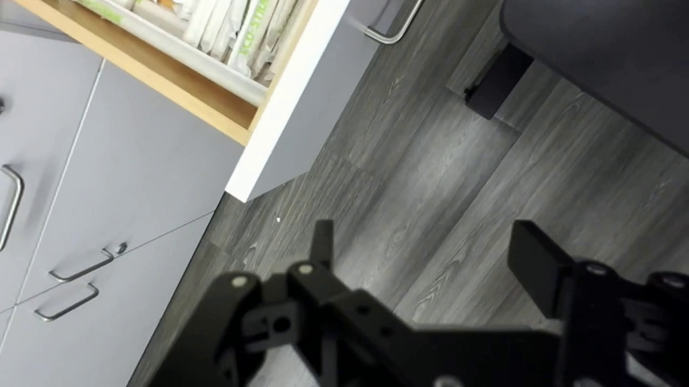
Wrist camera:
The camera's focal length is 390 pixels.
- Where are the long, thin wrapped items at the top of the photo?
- The wrapped items are in a white tray inside a drawer.
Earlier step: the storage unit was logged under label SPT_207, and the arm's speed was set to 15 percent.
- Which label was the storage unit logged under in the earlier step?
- The storage unit was logged under label SPT_207.
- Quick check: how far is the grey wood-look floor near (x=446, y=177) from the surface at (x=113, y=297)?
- 85.4 cm
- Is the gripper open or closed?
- The gripper is open, with a wide gap between its fingers.
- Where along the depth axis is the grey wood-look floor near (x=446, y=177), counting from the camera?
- 107.3 cm
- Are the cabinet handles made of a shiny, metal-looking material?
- Yes, they are.
